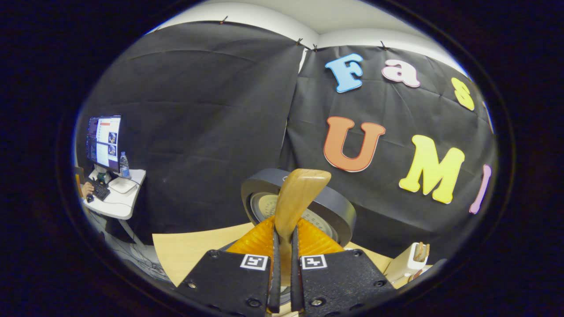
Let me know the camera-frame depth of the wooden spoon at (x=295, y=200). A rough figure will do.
10 cm
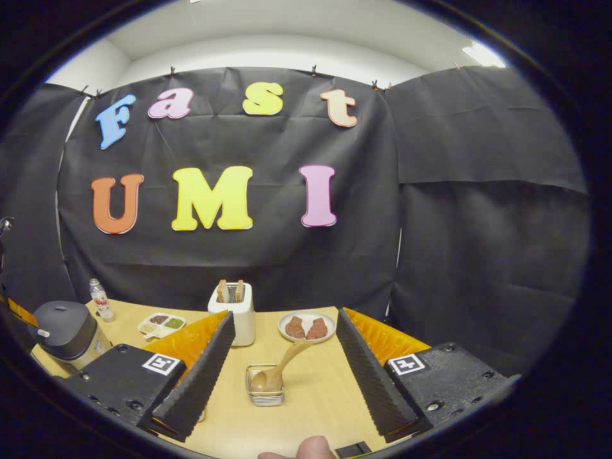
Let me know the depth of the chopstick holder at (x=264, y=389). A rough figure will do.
28 cm
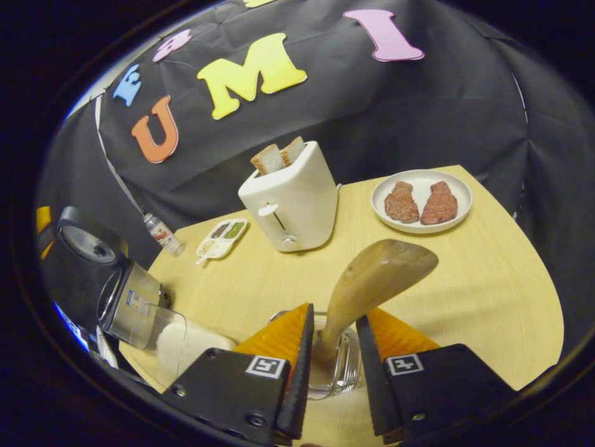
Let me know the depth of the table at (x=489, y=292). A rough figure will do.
15 cm
